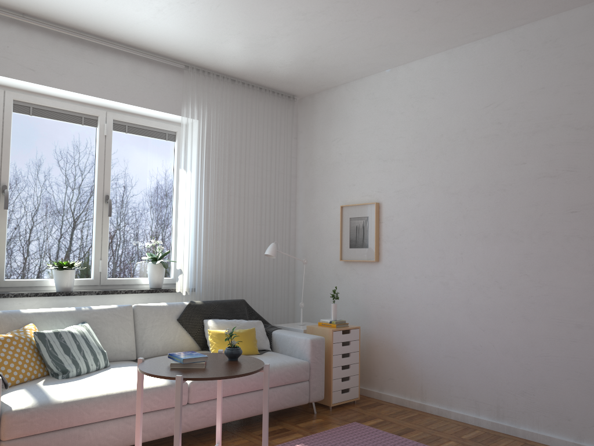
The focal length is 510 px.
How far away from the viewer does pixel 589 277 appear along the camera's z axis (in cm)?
329

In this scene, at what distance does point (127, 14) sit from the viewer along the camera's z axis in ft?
11.9

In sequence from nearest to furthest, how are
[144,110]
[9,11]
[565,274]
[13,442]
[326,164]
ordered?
[13,442] < [565,274] < [9,11] < [144,110] < [326,164]

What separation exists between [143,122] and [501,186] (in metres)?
3.01

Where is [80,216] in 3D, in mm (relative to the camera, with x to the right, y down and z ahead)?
(-1760, -123, 4178)

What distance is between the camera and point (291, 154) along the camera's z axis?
17.3 ft

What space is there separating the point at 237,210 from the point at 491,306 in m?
2.36

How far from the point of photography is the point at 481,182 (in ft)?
12.7

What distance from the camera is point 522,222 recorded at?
363 cm

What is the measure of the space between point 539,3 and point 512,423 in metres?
2.86

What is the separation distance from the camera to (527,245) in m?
3.60

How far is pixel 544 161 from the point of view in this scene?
3.54 m

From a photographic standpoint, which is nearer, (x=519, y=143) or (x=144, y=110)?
(x=519, y=143)

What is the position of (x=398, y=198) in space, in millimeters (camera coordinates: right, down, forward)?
(875, -291, 4444)

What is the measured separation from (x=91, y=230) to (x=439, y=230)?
2836 mm

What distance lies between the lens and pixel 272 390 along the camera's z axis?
3.68 metres

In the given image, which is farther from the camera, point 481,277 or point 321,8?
point 481,277

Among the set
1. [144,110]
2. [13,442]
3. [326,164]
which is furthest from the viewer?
[326,164]

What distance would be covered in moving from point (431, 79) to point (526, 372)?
2.38 meters

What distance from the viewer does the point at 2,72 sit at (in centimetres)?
360

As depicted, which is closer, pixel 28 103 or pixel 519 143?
pixel 519 143

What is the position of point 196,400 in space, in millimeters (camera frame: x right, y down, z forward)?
(-638, 1067, 3261)

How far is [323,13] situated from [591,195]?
2.15 m
